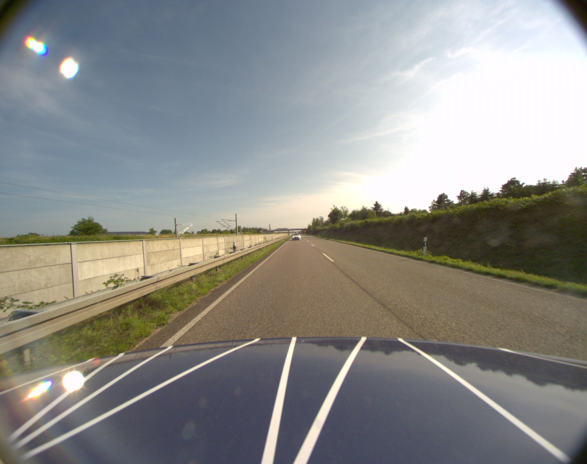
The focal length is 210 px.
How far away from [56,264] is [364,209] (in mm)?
74687

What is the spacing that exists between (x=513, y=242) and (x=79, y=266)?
22.0m

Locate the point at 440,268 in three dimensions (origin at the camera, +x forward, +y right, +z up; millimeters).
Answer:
(8393, 5955, -1389)

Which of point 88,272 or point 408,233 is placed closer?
point 88,272

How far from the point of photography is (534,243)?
872 cm

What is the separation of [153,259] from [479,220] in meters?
23.8

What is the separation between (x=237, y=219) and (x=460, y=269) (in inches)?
1518

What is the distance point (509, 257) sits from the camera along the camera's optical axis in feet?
29.3

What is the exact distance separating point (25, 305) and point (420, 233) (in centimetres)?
2410

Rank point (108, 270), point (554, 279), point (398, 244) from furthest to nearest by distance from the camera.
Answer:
point (398, 244) → point (108, 270) → point (554, 279)

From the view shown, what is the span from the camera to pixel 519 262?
841 centimetres

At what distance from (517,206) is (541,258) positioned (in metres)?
5.07

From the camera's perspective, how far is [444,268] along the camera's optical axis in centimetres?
821

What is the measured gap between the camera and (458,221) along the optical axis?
14.9 meters

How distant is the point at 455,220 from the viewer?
50.6ft

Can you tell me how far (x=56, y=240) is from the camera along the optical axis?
30.2 meters

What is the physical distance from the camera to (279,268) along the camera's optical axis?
985cm

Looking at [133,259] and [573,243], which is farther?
[133,259]

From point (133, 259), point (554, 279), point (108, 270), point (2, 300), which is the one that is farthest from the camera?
point (133, 259)

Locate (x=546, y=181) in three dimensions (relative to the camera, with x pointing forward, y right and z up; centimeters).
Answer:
(4500, 5503, 1157)

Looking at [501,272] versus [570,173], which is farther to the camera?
[570,173]

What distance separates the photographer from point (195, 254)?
23.8 meters

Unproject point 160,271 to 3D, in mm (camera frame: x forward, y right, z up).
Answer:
(17639, -11510, -3182)
